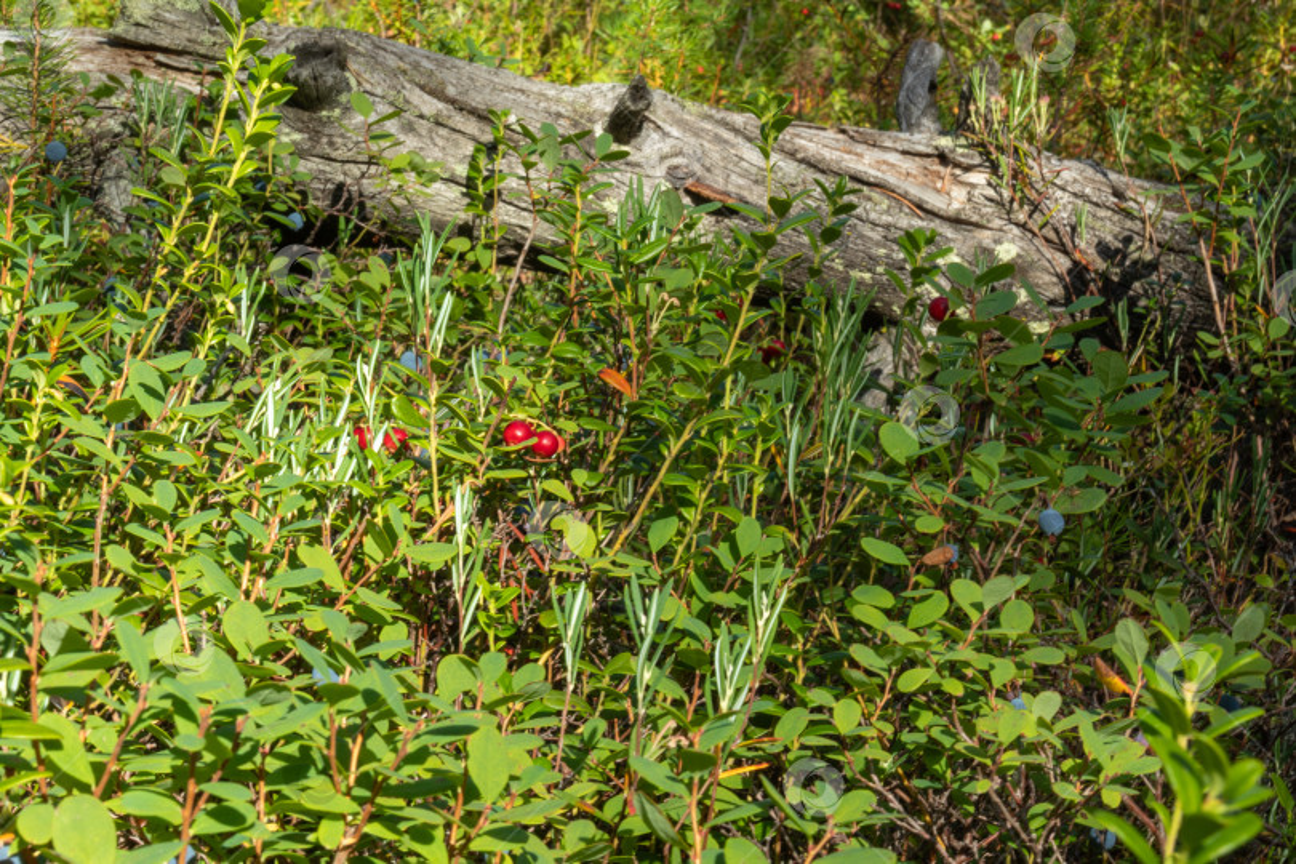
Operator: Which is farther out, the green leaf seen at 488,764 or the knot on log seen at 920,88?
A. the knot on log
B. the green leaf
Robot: A.
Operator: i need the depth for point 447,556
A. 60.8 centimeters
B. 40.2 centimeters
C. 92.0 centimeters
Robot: B.
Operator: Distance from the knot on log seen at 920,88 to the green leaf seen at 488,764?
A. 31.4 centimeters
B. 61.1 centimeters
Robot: B.
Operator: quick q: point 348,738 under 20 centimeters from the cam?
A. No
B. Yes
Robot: A.
